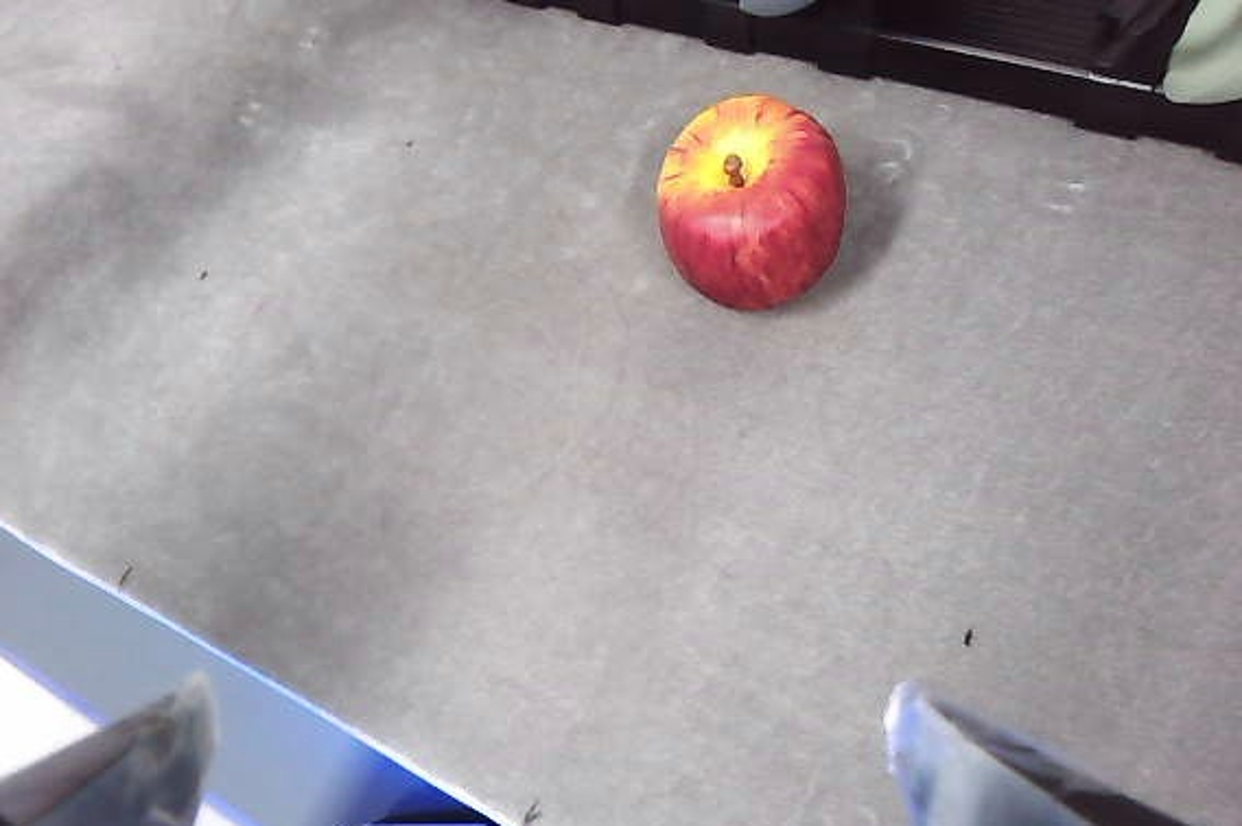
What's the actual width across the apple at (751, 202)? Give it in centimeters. 6.8 cm
